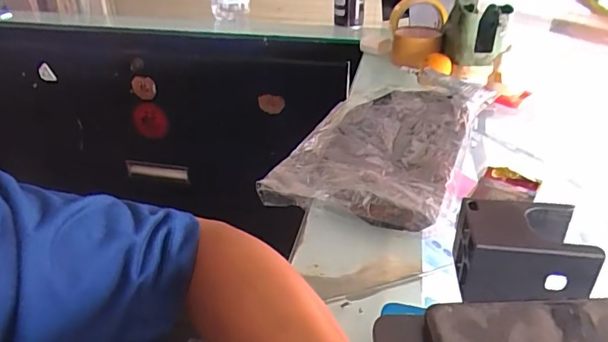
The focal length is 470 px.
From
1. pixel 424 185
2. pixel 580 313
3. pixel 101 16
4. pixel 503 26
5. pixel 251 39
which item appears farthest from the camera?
pixel 101 16

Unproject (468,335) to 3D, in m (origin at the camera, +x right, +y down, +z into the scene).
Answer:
(0.091, 0.091, 0.263)

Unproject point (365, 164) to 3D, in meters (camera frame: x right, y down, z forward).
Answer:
(0.059, -0.007, 0.456)

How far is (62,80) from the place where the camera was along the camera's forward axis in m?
1.082

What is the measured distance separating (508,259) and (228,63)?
813mm

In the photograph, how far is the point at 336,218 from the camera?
1.375ft

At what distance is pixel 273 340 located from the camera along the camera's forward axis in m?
0.246

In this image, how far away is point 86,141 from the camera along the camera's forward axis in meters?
1.121

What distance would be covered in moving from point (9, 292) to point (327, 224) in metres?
0.245

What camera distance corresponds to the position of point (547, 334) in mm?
263

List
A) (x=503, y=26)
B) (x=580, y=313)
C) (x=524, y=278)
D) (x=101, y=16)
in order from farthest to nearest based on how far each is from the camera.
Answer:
(x=101, y=16) → (x=503, y=26) → (x=524, y=278) → (x=580, y=313)

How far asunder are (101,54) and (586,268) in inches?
41.94

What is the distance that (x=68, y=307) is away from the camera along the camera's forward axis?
0.880 feet

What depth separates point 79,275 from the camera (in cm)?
27.2

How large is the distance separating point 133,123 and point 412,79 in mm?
687

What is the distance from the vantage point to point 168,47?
1.077m

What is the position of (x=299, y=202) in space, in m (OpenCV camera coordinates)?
(-0.004, 0.028, 0.424)

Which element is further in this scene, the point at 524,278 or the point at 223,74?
the point at 223,74

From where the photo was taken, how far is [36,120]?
43.26 inches

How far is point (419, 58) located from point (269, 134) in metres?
0.399

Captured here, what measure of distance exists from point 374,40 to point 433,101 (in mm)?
290

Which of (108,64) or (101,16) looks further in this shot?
(101,16)

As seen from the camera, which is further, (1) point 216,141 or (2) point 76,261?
(1) point 216,141
